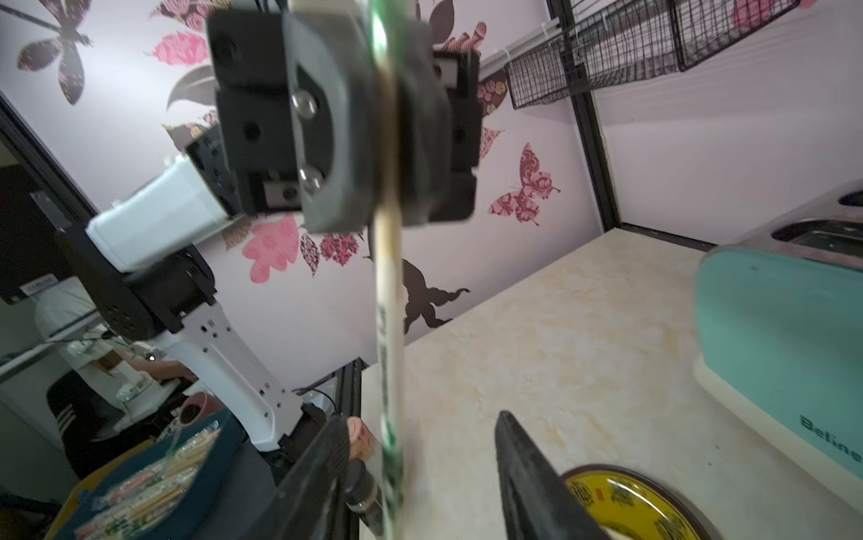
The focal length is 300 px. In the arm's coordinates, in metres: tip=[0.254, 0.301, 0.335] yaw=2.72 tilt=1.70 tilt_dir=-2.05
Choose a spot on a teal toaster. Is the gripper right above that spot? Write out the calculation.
Teal toaster: at (771, 326)
Where the gripper would land: below the picture
Error right in the picture ≈ 0.248 m
Error up in the picture ≈ 0.149 m
Picture right, in the arm's axes = (cos(yaw), sin(yaw)) = (cos(2.72), sin(2.72)) = (-0.912, 0.409)
Picture up, in the arm's axes = (-sin(yaw), cos(yaw)) = (-0.409, -0.912)
Move = error right * picture right + error up * picture up = 0.248 * (-0.912, 0.409) + 0.149 * (-0.409, -0.912) = (-0.287, -0.034) m
Target = tip + move = (0.254, 0.301) + (-0.287, -0.034) = (-0.033, 0.267) m
Length of the move = sqrt((-0.287)^2 + (-0.034)^2) = 0.289 m
Lined up (within 0.02 m)? 0.289 >= 0.02, so no
